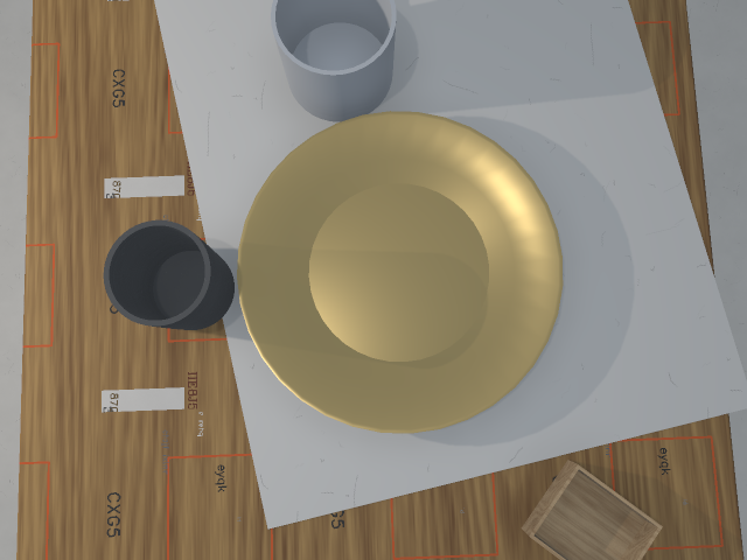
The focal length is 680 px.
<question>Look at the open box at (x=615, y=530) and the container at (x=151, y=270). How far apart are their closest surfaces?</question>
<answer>Approximately 27 cm</answer>
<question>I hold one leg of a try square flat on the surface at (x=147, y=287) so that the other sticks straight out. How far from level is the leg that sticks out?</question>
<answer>Approximately 3°</answer>
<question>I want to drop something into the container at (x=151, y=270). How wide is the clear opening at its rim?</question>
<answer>Approximately 6 cm</answer>
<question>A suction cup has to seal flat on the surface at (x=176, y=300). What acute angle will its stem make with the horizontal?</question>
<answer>Approximately 90°</answer>
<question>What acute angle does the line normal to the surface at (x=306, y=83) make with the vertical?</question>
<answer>Approximately 90°</answer>
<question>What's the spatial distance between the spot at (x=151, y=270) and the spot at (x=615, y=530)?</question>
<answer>Approximately 38 cm</answer>
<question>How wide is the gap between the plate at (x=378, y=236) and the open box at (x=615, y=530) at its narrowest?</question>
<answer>Approximately 7 cm</answer>
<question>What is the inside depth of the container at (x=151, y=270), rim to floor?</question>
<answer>Approximately 8 cm</answer>
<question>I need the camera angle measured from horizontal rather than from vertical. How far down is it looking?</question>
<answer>Approximately 83°</answer>
